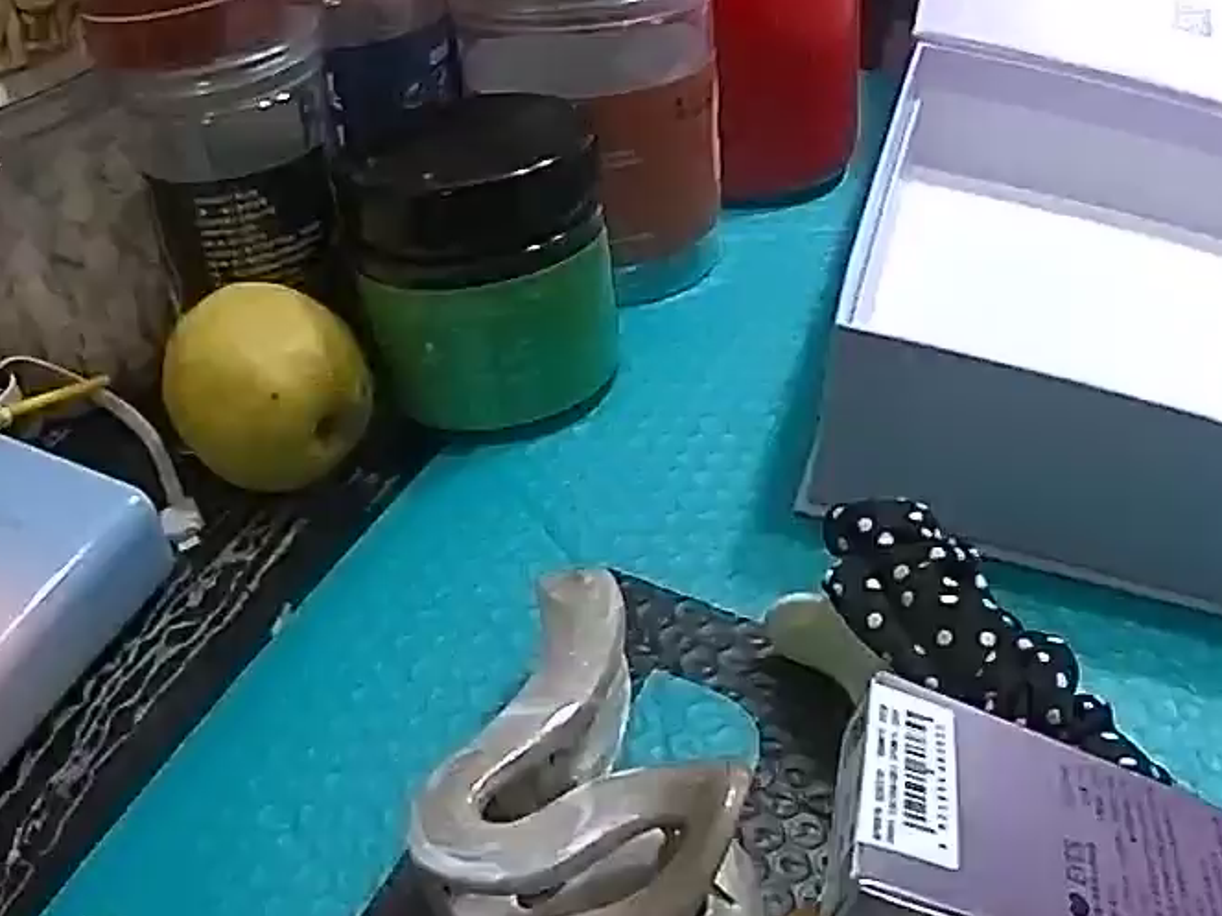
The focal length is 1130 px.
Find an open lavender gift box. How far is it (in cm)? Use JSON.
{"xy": [1182, 354], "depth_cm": 34.3}
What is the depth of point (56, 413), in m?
0.313
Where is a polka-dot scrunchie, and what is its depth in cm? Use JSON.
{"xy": [953, 612], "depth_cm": 21.5}
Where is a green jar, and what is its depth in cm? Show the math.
Location: (487, 281)
Edge pixels: (353, 286), (609, 247)
Span in pixels = sqrt((609 - 353)**2 + (286 - 247)**2) = 259 px
Physical span ~ 6.9 cm
Depth = focal length * physical span / span in pixels = 1130 * 6.9 / 259 = 30.1 cm
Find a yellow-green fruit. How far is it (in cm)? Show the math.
Location: (266, 384)
Edge pixels: (193, 457), (336, 315)
Span in pixels = sqrt((336 - 193)**2 + (457 - 315)**2) = 202 px
Physical span ~ 5.2 cm
Depth = focal length * physical span / span in pixels = 1130 * 5.2 / 202 = 29.1 cm
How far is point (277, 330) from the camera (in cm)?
27.4
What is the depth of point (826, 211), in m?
0.403
